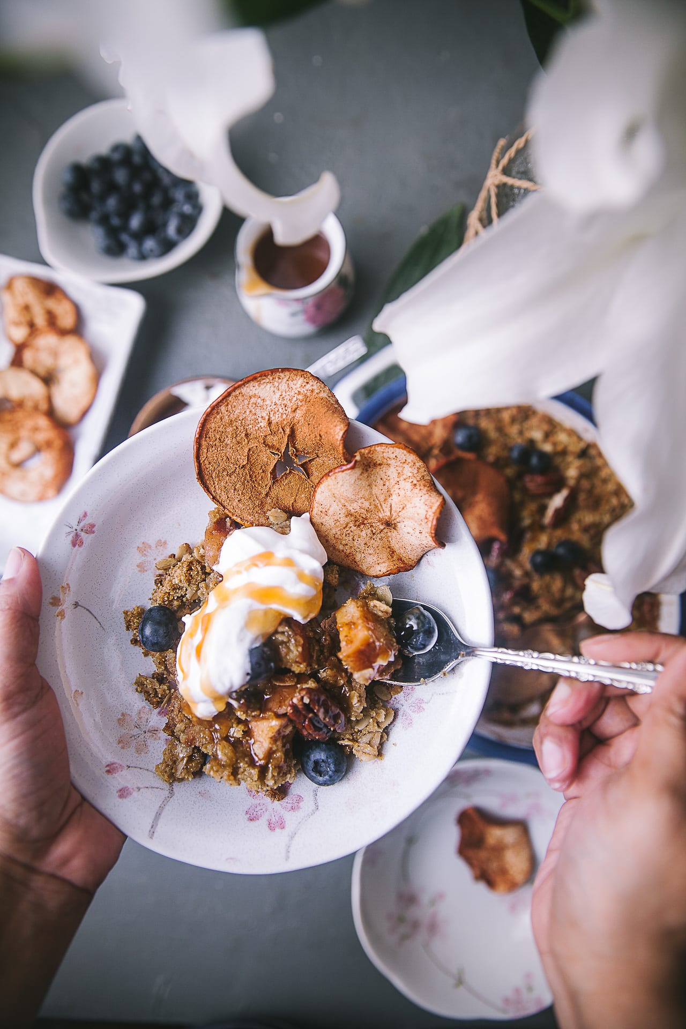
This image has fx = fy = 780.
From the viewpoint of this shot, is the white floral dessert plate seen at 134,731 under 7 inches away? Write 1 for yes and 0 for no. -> 0
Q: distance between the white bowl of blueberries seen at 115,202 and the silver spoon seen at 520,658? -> It comes to 14.3 inches.
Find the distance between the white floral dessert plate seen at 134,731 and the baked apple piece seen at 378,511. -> Close to 5.5 inches.
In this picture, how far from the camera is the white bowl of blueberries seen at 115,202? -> It's roughly 18.6 inches from the lens.
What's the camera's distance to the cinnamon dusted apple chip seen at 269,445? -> Around 13.2 inches.
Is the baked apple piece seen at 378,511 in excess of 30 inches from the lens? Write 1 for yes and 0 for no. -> 0
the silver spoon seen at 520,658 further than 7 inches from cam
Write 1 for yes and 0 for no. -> 1
